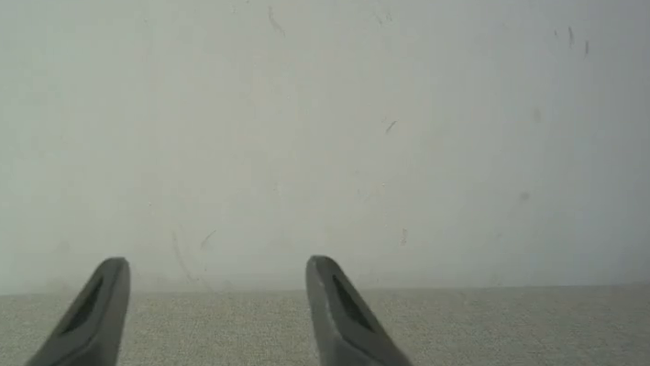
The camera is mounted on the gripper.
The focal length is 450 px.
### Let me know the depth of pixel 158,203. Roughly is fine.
about 19 in

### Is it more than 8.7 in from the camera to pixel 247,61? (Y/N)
Y

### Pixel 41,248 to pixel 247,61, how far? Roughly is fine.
about 13 in

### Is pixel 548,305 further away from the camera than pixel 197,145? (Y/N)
N

